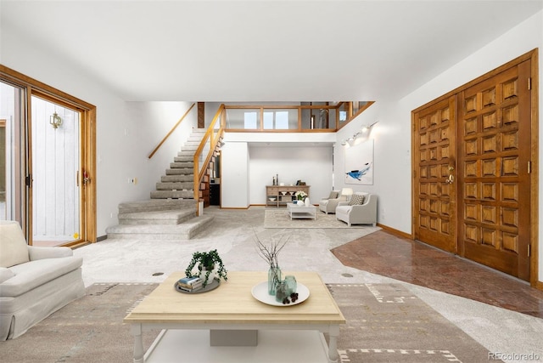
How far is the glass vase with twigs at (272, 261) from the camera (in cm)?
154.1
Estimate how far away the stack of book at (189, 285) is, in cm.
157.3
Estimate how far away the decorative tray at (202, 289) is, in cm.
160.4
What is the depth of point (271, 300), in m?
1.505
